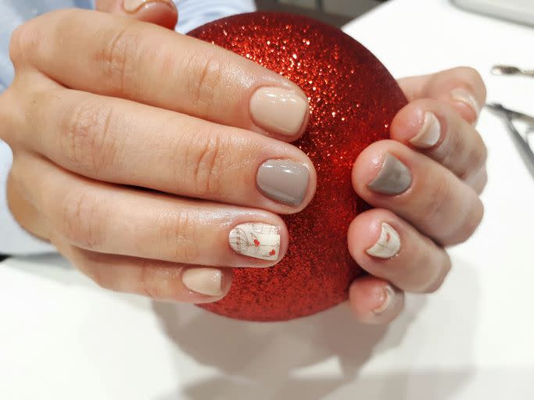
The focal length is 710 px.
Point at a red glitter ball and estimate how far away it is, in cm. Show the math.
Pixel: (330, 148)
Opposite edges: (302, 315), (318, 22)
Size in pixels = √((318 - 302)² + (315 - 22)²) = 293 px
True size ≈ 9.5 cm
Depth = focal length · true size / size in pixels = 710 · 9.5 / 293 = 23.0 cm
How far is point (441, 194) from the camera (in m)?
0.244
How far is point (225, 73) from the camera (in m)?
0.211
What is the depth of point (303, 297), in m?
0.238
